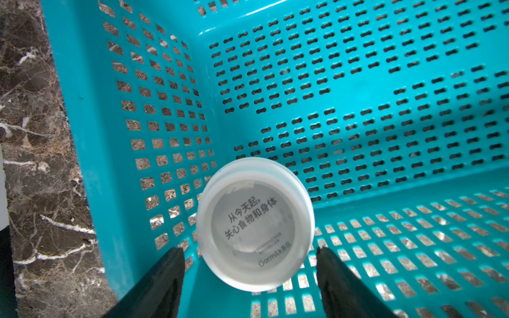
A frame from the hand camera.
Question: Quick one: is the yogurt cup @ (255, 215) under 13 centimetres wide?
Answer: yes

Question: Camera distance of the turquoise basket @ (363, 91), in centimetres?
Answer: 16.1

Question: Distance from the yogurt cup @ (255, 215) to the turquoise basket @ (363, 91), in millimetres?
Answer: 143

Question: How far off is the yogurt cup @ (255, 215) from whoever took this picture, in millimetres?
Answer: 107

